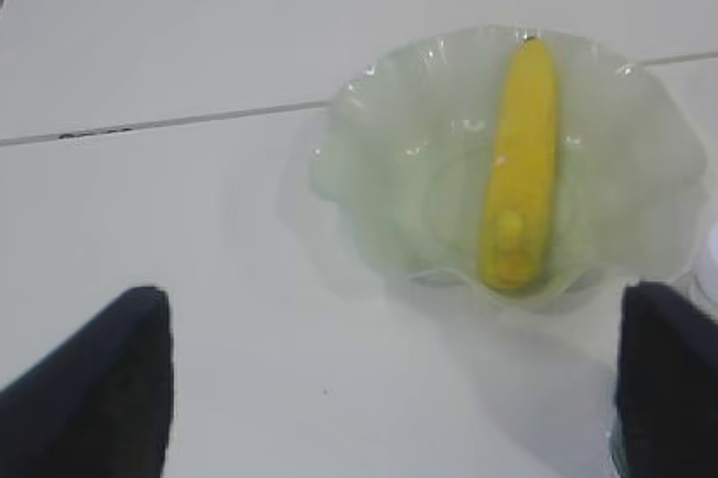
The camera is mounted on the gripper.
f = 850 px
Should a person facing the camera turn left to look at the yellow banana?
yes
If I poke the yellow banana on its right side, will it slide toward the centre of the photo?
yes
